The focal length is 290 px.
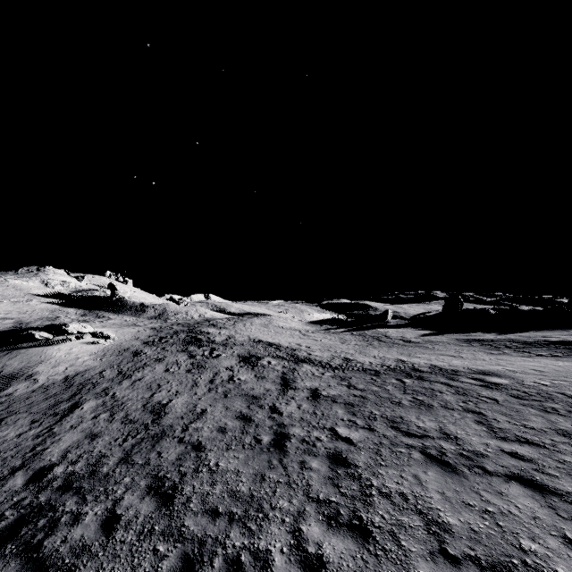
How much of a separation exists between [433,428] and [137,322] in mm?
43824

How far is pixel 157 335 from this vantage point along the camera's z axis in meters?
28.8

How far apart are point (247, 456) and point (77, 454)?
533cm

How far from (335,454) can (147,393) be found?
1028cm

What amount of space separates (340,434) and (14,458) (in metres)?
9.92

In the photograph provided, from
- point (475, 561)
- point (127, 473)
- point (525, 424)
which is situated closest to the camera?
point (475, 561)

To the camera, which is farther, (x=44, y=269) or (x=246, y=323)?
(x=44, y=269)

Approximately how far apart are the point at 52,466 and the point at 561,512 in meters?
12.0

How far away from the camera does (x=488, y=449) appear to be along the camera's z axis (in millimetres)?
7414

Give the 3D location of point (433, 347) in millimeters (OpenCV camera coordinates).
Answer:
(13109, 5459, 25500)

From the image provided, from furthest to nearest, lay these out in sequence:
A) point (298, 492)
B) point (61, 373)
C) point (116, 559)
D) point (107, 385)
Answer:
point (61, 373)
point (107, 385)
point (298, 492)
point (116, 559)

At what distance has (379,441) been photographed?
26.7 feet

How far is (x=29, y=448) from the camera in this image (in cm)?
929

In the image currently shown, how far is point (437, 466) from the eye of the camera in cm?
678

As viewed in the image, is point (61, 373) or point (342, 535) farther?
point (61, 373)

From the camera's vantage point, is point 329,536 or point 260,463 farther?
point 260,463

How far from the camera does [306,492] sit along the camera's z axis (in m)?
6.14

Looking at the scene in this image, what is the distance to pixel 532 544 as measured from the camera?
454 cm

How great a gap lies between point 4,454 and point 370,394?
12.9 m

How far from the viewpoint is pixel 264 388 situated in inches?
542

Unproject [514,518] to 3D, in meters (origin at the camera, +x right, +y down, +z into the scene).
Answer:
(4.05, 4.13, 5.08)

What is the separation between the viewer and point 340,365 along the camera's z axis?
18.2 metres

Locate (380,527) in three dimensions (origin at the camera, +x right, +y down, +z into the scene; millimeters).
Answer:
(1666, 4273, 5055)
